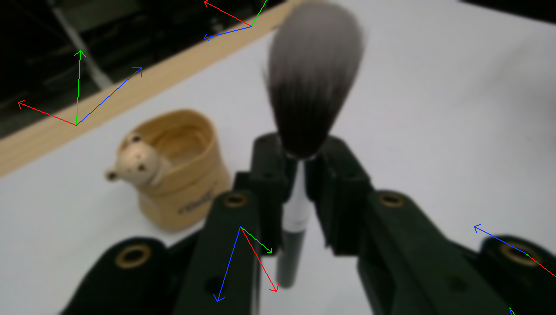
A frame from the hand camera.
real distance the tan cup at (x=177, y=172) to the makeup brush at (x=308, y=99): 15.8 centimeters
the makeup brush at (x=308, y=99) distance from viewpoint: 7.1 centimeters
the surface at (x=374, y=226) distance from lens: 7.0 centimeters
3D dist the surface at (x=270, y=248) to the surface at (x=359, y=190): 3.1 centimeters
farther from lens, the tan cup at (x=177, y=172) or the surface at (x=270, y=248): The tan cup at (x=177, y=172)
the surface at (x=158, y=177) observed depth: 19.8 centimeters
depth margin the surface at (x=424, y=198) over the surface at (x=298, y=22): 19.7 centimeters
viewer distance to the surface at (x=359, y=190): 7.9 centimeters
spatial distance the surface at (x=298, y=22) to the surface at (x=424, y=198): 24.7 centimeters
